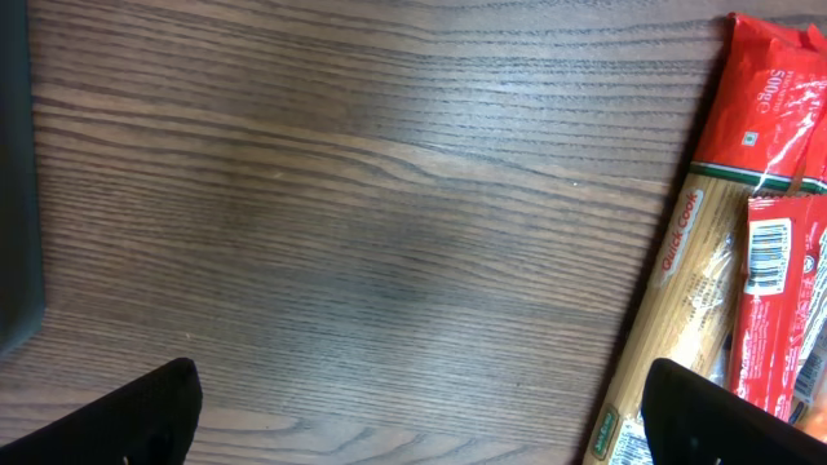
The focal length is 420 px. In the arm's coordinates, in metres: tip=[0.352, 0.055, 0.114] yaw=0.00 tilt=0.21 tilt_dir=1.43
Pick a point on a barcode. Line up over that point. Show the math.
Barcode: at (768, 258)
Where the gripper would land: (406, 242)
Offset right in the image ≈ 0.152 m
Offset up in the image ≈ 0.004 m
Image right, in the arm's axes = (cos(yaw), sin(yaw)) = (cos(0.00), sin(0.00)) = (1.000, 0.000)
Image up, in the arm's axes = (-sin(yaw), cos(yaw)) = (0.000, 1.000)
Move = offset right × image right + offset up × image up = 0.152 × (1.000, 0.000) + 0.004 × (0.000, 1.000) = (0.152, 0.004) m
Goal = tip + move = (0.352, 0.055) + (0.152, 0.004) = (0.504, 0.059) m
Distance to move = √(0.152² + 0.004²) = 0.152 m
Lined up to begin with (within 0.02 m)? 0.152 ≥ 0.02, so no
